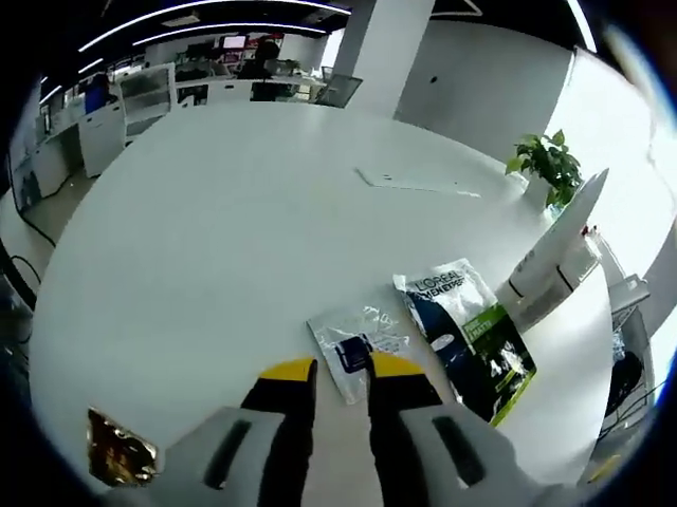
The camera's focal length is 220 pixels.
Tell me how far into the scene the spot at pixel <342, 223> sits, measured from the camera. Tell me briefly.

The depth is 22 cm.

Depth estimate for the blue label at pixel <355, 344>, please. Tell me briefly.

It's about 14 cm away.

How far from the camera would you say the round white table at pixel <212, 243> is? Tell me briefly.

About 16 cm.

How far away does the dark green packet at pixel <465, 338> sit from the point where this was shot? Tell me briefly.

15 cm or so.

What's the camera depth reading for the spot at pixel <435, 101>? Tell me briefly.

The spot at pixel <435, 101> sits about 229 cm away.

I want to know how far the blue label at pixel <355, 344> is from the dark green packet at pixel <465, 338>. Tell me briefly.

My estimate is 9 cm.

Quick one: how much further out is the spot at pixel <475, 91> than the spot at pixel <249, 411>? Tell me briefly.

Roughly 170 cm.

The spot at pixel <194, 255> and the spot at pixel <325, 370>: which one is nearer to the camera? Tell me briefly.

The spot at pixel <325, 370> is closest.

